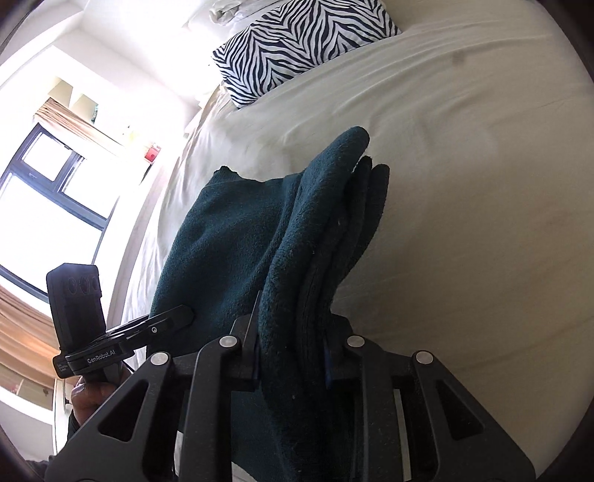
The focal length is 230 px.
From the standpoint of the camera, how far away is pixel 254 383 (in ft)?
0.230

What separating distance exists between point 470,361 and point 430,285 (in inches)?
2.91

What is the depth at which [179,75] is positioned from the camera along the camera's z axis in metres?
1.579

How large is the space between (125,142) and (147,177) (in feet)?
2.212

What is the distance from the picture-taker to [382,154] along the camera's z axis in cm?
24.7

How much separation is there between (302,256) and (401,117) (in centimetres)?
26.7

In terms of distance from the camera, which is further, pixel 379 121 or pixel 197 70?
pixel 197 70

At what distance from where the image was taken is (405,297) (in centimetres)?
17.0

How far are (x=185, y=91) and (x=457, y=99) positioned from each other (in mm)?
2390

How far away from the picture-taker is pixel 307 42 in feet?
1.570

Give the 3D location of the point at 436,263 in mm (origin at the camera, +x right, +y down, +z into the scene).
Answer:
(121, 20, 164)

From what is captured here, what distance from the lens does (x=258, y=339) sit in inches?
3.52

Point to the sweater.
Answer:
[237,237]

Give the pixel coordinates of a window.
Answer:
[48, 207]

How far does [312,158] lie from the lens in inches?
12.72

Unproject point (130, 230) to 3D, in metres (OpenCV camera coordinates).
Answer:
(-1.163, -0.069, 1.371)

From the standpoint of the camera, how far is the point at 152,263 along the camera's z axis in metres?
0.555

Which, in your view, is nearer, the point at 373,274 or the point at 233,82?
the point at 373,274

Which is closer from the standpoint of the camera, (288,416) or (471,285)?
(288,416)
